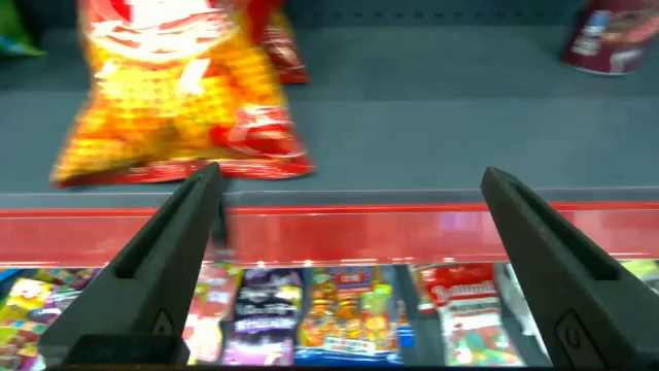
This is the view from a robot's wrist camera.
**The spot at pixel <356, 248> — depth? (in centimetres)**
Roughly 21cm

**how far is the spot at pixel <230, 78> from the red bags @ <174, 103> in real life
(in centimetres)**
Roughly 3cm

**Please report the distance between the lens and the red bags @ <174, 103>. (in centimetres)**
Roughly 18cm

